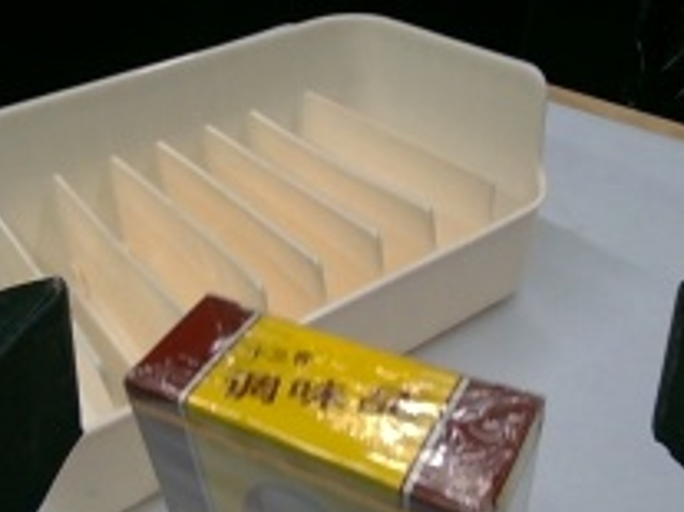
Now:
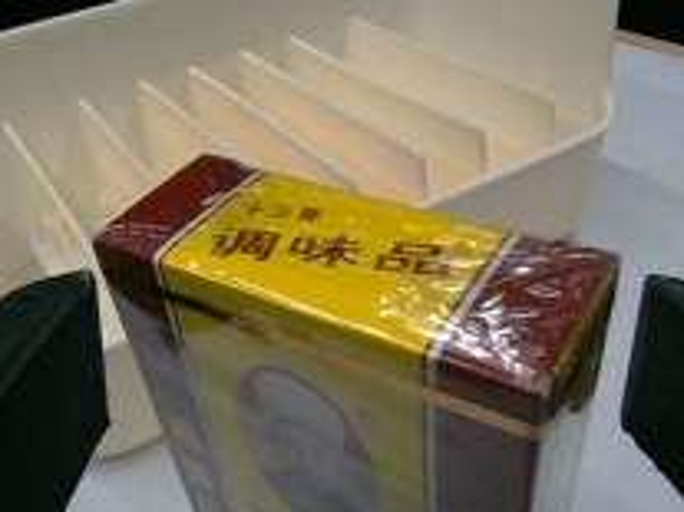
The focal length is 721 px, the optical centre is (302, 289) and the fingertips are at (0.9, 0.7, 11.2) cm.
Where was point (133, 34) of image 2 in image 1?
[106, 113]
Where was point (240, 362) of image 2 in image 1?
[248, 478]
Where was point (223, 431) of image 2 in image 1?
out of view
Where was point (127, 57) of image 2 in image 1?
[100, 134]
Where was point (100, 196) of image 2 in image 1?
[73, 263]
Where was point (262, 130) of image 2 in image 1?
[229, 208]
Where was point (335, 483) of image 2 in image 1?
out of view
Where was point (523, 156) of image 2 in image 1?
[468, 232]
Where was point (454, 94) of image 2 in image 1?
[403, 172]
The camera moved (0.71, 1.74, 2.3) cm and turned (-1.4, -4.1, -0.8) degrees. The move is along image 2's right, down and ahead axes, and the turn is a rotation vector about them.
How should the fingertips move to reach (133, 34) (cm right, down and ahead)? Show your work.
Match in image 1: (106, 113)
Lens distortion: small
Without the rotation = (106, 113) rotated by (1.4, 4.1, 0.8) degrees = (162, 95)
Disparity in y = 95 - 34 = 61 px
Pixels from centre = 95 - 289 = -194 px
Depth = (focal length × move down - pixels from centre × move ahead) / disparity = (721 × 1.74 - (-194) × 2.3) / 61 = (1254.54 - (-446.2)) / 61 = 1700.74 / 61 = 27.9 cm
Right of the camera = (x - centre x) × depth / focal length = (133 - 302) × 27.9 / 721 = -6.5 cm
Down from the camera = (y - centre y) × depth / focal length = (34 - 289) × 27.9 / 721 = -9.9 cm
Offset = (right, down, depth) - fingertips = (-6.5, -9.9, 27.9) - (0.9, 0.7, 11.2) = (-7.4, -10.6, 16.7) cm
Would the fingertips close on that exact spot? no
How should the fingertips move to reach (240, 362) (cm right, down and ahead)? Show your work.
Match in image 1: (248, 478)
Lens distortion: small
Without the rotation = (248, 478) rotated by (1.4, 4.1, 0.8) degrees = (297, 458)
Disparity in y = 458 - 362 = 96 px
Pixels from centre = 458 - 289 = 169 px
Depth = (focal length × move down - pixels from centre × move ahead) / disparity = (721 × 1.74 - 169 × 2.3) / 96 = (1254.54 - 388.7) / 96 = 865.84 / 96 = 9.0 cm
Right of the camera = (x - centre x) × depth / focal length = (240 - 302) × 9.0 / 721 = -0.8 cm
Down from the camera = (y - centre y) × depth / focal length = (362 - 289) × 9.0 / 721 = 0.9 cm
Offset = (right, down, depth) - fingertips = (-0.8, 0.9, 9.0) - (0.9, 0.7, 11.2) = (-1.7, 0.2, -2.2) cm
Would the fingertips close on that exact spot? yes
